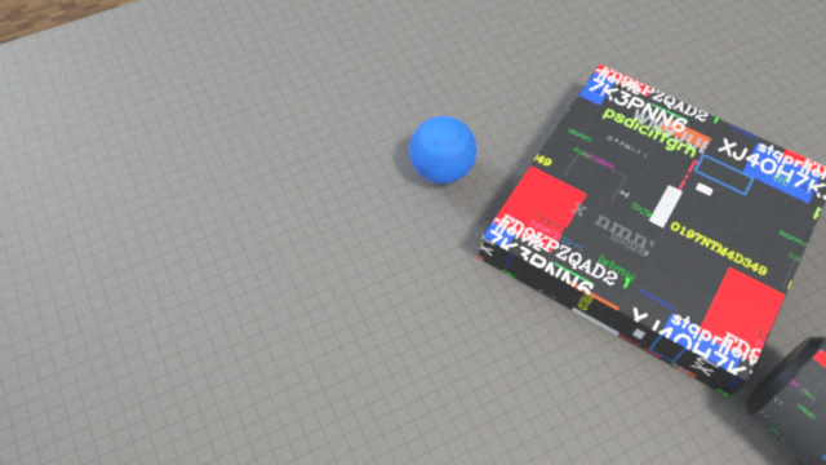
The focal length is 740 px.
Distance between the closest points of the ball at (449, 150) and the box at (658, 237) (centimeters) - 3.0 cm
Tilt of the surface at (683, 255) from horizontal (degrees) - 0 degrees
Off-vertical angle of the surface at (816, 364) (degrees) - 88 degrees
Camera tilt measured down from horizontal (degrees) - 61 degrees
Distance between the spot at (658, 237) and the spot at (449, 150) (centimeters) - 12.4 cm
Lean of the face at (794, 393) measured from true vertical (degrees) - 51 degrees
